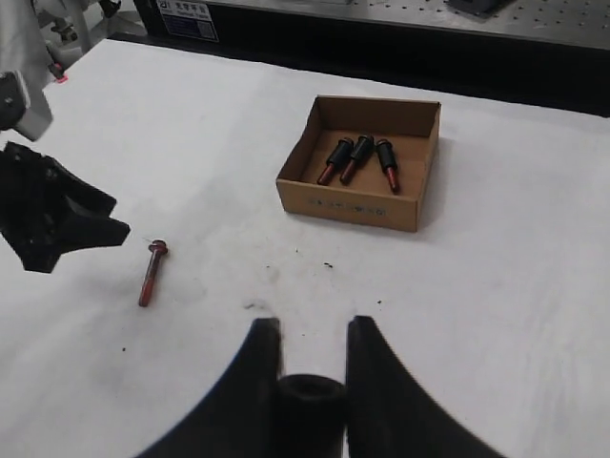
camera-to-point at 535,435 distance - 13.7 inches
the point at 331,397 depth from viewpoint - 4.0 inches
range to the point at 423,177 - 18.7 inches
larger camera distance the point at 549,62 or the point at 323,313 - the point at 549,62
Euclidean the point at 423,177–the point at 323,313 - 6.7 inches
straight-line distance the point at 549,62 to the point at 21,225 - 23.2 inches
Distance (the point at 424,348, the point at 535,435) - 4.0 inches
